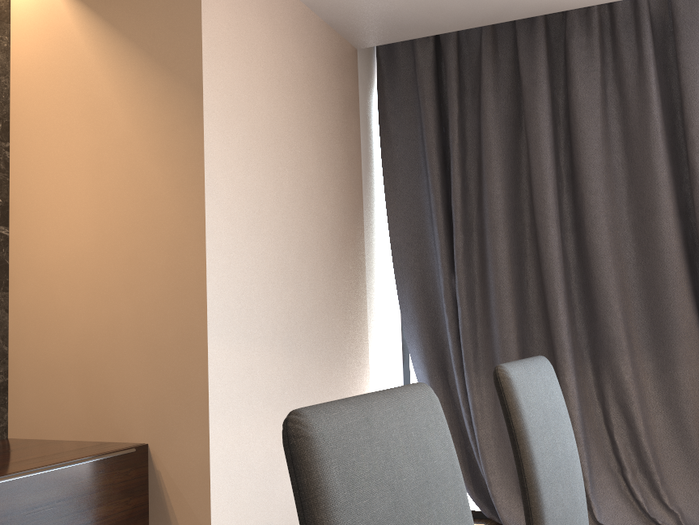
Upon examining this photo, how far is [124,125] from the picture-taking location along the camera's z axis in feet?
8.67

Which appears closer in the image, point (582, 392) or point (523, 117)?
point (582, 392)

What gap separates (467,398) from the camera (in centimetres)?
361

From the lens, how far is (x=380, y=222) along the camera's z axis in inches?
152

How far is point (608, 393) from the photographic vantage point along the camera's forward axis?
3.33m

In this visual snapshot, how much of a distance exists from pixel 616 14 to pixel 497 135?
83 centimetres

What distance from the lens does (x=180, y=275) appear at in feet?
8.10

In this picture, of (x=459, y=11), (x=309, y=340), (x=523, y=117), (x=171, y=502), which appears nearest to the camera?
(x=171, y=502)

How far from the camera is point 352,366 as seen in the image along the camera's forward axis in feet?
11.2

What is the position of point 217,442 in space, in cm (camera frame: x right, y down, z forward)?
(-44, 60, 240)

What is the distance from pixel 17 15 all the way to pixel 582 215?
2619 millimetres

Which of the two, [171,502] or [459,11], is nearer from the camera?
[171,502]

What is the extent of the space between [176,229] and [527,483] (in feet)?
5.25

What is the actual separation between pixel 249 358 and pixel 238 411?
7.8 inches

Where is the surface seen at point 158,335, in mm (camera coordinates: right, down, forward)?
(-648, 248, 2500)

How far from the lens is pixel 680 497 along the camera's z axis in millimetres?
3175

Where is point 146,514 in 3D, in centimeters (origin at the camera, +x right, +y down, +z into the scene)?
(-68, 85, 246)

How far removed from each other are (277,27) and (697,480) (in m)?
2.77

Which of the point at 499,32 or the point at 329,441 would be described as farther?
the point at 499,32

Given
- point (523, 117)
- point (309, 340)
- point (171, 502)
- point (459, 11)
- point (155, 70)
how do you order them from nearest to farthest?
point (171, 502), point (155, 70), point (309, 340), point (459, 11), point (523, 117)

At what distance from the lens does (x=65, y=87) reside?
9.20ft

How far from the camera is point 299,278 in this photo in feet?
9.83

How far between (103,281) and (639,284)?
240cm
